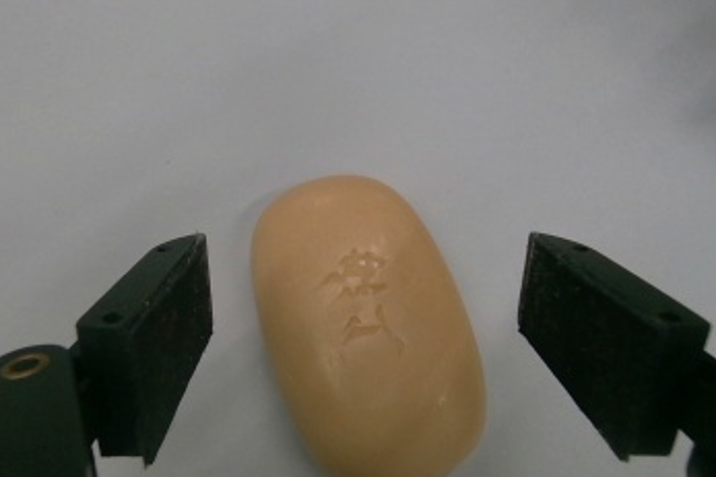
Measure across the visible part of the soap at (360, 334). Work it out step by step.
Real size ~ 5.6 cm
Opposite edges: (274, 363), (461, 301)
Size in the image = sqrt((461 - 274)**2 + (363 - 301)**2) = 197 px
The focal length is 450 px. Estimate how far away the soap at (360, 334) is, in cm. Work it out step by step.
Depth = focal length * real size / size in the image = 450 * 5.6 / 197 = 12.8 cm
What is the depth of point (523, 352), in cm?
14.4
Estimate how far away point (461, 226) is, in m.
0.16
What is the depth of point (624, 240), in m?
0.16
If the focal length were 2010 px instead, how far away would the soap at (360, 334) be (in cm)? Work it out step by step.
Depth = focal length * real size / size in the image = 2010 * 5.6 / 197 = 57.1 cm
